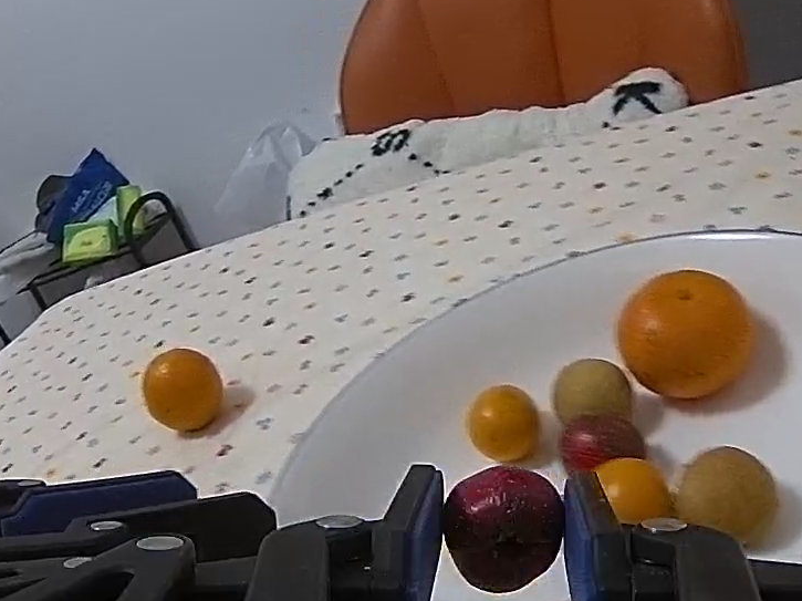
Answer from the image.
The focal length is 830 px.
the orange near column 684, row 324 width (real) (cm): 4.1
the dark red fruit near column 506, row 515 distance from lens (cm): 12.4
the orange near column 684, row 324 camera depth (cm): 24.6
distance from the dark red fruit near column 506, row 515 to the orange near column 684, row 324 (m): 0.135
